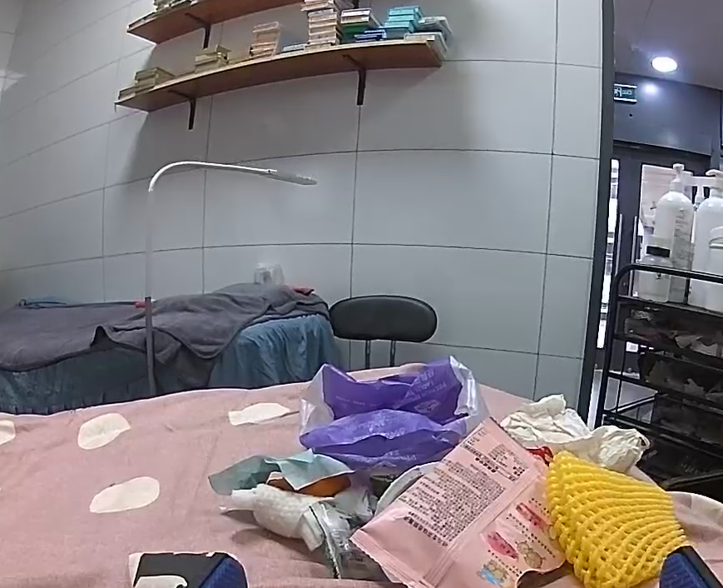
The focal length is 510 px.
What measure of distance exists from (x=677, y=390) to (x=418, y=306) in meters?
0.81

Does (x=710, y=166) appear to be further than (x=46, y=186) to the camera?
Yes

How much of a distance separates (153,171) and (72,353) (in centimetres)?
100.1

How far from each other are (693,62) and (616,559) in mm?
4375

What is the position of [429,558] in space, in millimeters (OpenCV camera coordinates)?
(33, 139, 243)

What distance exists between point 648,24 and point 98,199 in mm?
3507

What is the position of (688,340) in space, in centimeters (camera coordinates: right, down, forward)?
(54.9, 5.7, 74.0)

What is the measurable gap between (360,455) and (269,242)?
1.42 m

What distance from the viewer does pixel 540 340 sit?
1427 millimetres

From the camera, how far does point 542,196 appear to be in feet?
4.58

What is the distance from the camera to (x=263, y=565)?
10.75 inches

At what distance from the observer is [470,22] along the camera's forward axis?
1429mm

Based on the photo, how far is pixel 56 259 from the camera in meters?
2.17

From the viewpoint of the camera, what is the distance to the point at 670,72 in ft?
11.69

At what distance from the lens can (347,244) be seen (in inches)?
63.92

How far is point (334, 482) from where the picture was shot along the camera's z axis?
362mm

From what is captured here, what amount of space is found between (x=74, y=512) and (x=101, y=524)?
48mm

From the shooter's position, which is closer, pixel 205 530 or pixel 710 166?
pixel 205 530

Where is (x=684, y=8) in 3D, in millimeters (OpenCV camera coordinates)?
(1898, -2017, 2478)

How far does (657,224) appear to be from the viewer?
874 millimetres

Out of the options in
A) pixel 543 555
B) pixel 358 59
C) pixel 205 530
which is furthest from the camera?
pixel 358 59

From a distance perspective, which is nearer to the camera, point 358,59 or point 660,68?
point 358,59

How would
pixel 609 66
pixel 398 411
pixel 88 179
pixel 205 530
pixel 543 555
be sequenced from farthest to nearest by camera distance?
pixel 88 179 > pixel 609 66 > pixel 398 411 > pixel 205 530 > pixel 543 555
